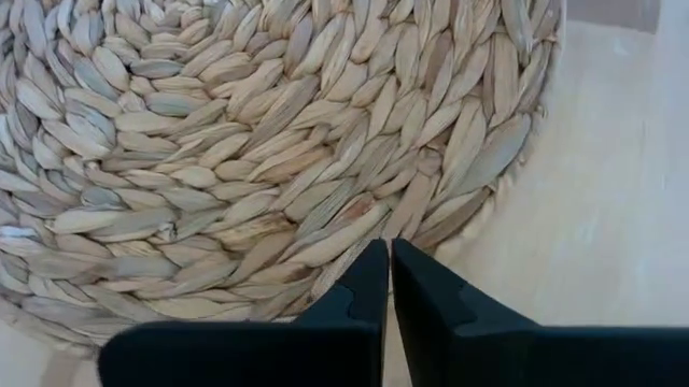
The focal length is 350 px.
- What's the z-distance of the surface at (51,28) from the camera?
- 18.8 cm
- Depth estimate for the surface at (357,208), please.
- 15.2 cm
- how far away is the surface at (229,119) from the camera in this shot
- 17.6 cm
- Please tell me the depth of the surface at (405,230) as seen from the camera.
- 15.1 cm
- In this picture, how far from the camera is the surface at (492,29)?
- 16.8 cm
